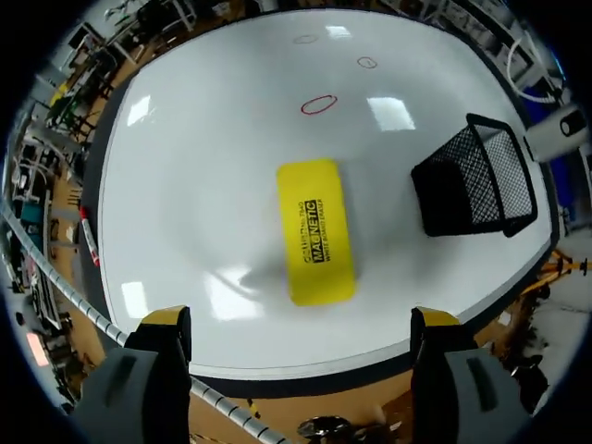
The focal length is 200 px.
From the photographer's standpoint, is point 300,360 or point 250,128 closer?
point 300,360

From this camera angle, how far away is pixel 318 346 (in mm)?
158

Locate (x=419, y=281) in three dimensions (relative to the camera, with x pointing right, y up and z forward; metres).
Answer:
(0.115, -0.054, 0.159)

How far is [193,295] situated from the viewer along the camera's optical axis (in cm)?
16.7

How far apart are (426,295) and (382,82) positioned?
0.828 feet

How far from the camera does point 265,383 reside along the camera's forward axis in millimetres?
157

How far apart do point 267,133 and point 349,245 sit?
0.13 meters

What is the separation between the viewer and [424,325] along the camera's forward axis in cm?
6.7

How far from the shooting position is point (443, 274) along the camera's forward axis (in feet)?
0.52

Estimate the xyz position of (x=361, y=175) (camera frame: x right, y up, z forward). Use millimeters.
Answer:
(56, 47, 171)

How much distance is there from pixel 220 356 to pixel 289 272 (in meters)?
0.13

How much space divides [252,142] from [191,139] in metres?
0.08

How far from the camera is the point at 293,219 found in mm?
144

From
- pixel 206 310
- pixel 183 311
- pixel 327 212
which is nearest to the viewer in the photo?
pixel 183 311

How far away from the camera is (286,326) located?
0.528 ft

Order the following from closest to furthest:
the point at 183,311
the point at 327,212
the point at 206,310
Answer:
the point at 183,311, the point at 327,212, the point at 206,310

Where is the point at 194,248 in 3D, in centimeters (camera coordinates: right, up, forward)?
(-10.5, -2.2, 17.2)

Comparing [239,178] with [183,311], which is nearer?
[183,311]

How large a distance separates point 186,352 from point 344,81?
0.28 m

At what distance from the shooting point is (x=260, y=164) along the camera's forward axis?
0.18 metres

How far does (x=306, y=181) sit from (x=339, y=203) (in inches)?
1.18

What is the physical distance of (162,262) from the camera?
0.564ft

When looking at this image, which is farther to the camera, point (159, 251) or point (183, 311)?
point (159, 251)
